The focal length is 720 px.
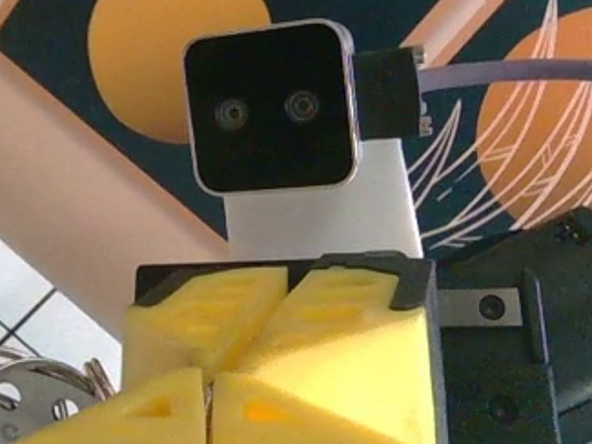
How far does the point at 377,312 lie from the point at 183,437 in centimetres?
5.4

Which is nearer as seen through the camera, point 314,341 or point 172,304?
point 314,341

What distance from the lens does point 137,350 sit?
121 millimetres

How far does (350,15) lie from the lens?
646mm

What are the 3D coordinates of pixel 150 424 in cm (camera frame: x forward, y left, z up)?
(7.7, 1.6, -2.1)

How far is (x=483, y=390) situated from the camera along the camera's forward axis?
173 mm

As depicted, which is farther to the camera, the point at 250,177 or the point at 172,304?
the point at 250,177

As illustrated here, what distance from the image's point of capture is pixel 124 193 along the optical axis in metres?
0.705

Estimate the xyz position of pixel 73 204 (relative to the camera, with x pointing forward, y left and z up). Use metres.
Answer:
(0.710, 0.225, 0.017)

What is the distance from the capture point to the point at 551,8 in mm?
636

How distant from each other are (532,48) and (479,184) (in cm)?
12.9

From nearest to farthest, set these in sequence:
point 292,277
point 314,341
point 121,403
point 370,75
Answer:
point 121,403
point 314,341
point 292,277
point 370,75

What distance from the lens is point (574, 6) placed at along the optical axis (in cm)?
63.5

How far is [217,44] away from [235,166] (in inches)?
1.24

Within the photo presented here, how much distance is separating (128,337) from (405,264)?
0.060 meters

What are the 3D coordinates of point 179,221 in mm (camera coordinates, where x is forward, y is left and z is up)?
(710, 116, 1)

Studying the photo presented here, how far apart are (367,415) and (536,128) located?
0.602 m

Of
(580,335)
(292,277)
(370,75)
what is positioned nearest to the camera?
(292,277)

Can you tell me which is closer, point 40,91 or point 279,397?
point 279,397

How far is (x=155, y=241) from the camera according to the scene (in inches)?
28.23

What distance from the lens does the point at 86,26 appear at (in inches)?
25.94

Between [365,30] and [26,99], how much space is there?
335 millimetres

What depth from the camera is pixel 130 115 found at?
68.2cm
